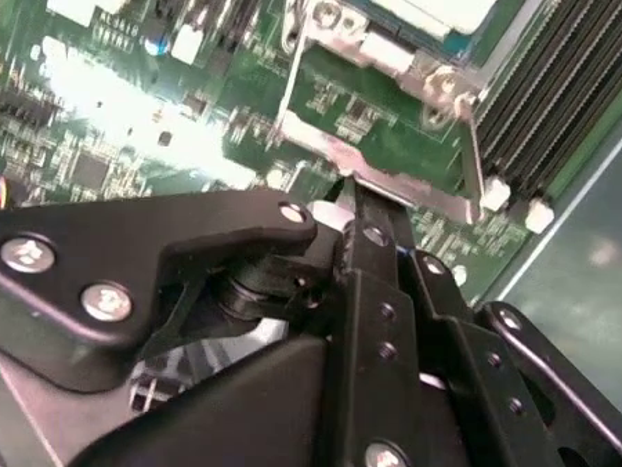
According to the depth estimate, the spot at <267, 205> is 110 mm from the camera.
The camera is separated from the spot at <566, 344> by 183 mm.
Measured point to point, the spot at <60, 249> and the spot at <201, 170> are 129 mm apart.
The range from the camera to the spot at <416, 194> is 155 mm.
